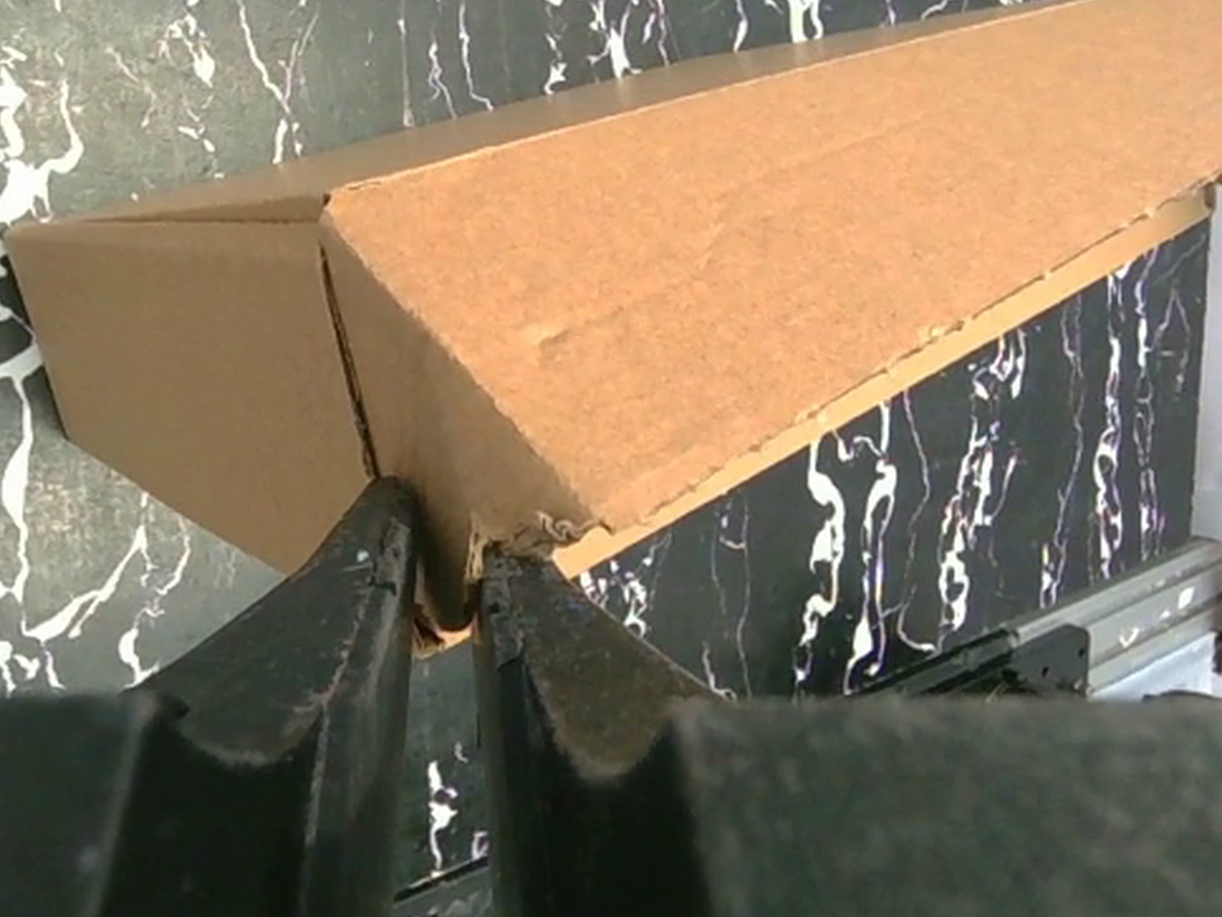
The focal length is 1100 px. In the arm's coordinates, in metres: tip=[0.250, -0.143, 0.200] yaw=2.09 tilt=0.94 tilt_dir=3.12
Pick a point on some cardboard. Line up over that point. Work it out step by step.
Cardboard: at (551, 304)
Where the gripper would land: (121, 393)
Offset right in the picture ≈ 0.001 m
Offset up in the picture ≈ 0.028 m
Picture right, in the arm's axes = (cos(yaw), sin(yaw)) = (cos(2.09), sin(2.09)) = (-0.496, 0.868)
Picture up, in the arm's axes = (-sin(yaw), cos(yaw)) = (-0.868, -0.496)
Move = offset right · picture right + offset up · picture up = 0.001 · (-0.496, 0.868) + 0.028 · (-0.868, -0.496) = (-0.025, -0.013) m
Target = tip + move = (0.250, -0.143) + (-0.025, -0.013) = (0.225, -0.156) m
Distance to move = √((-0.025)² + (-0.013)²) = 0.028 m
Lined up already (within 0.02 m)? 0.028 ≥ 0.02, so no
